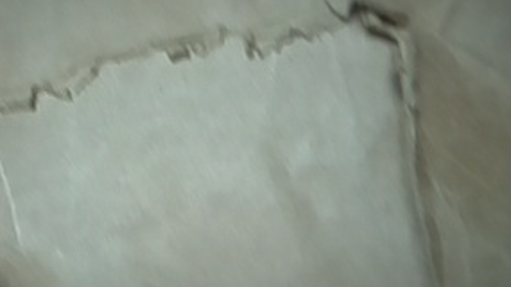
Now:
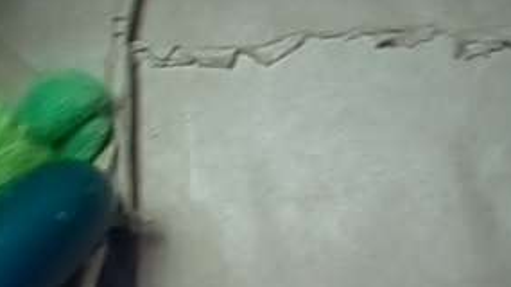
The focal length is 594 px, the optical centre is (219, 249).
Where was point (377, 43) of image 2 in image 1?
[171, 57]
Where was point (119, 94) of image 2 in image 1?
out of view
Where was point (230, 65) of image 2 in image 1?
[32, 106]
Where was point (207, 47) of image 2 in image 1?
[5, 91]
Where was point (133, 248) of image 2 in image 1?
out of view
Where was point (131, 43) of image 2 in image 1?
out of view
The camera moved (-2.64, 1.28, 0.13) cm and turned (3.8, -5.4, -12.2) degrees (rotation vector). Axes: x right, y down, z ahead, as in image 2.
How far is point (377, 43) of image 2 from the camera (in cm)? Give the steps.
In image 1: (171, 57)
Lens distortion: small
Without the rotation = (171, 57) rotated by (-3.8, 5.4, 12.2) degrees = (264, 100)
Parallax in x = 264 − 377 = -113 px
Pixels from centre = 264 − 219 = 45 px
Depth = (focal length × move right − pixels from centre × move ahead) ÷ parallax = (594 × (-2.64) − 45 × 0.13) ÷ (-113) = (-1568.16 − 5.85) ÷ (-113) = -1574.01 ÷ (-113) = 13.9 cm
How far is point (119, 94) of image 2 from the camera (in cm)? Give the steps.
In image 1: out of view, so can't triangulate
Depth ≈ 14.1 cm
